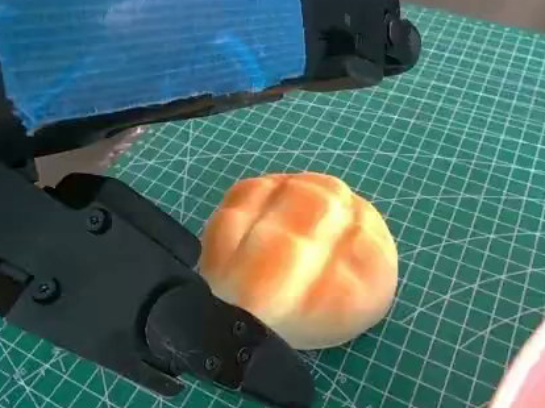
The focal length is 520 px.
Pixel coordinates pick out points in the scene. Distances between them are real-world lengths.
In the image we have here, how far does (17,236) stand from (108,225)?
0.56 inches

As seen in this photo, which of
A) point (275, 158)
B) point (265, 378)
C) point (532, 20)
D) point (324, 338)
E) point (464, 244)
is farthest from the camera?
point (532, 20)

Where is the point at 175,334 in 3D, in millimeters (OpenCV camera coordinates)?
(-17, 23, 93)

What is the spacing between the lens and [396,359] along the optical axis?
200mm

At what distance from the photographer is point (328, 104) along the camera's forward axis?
292mm

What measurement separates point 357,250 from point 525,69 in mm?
191

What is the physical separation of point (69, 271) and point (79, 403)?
14.3 centimetres

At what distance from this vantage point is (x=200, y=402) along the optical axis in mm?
199

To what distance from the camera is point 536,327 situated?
0.203m

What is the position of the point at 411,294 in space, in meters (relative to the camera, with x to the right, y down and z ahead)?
(0.059, 0.038, 0.217)

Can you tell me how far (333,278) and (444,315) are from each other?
59 millimetres

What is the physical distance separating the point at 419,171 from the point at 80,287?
20.3 cm

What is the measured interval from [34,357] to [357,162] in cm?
16.8

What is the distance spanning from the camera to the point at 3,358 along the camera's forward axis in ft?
0.710

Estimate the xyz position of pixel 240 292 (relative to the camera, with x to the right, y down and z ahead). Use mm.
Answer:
(-11, 31, 184)

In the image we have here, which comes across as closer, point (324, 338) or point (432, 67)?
point (324, 338)

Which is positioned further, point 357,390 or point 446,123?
point 446,123

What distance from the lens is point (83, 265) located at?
0.275 ft

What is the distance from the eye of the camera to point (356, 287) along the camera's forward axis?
183 millimetres

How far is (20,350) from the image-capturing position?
0.716ft

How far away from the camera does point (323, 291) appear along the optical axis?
181 millimetres

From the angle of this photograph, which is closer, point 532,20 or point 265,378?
point 265,378

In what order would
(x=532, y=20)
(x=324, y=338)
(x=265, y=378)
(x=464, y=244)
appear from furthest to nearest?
(x=532, y=20), (x=464, y=244), (x=324, y=338), (x=265, y=378)
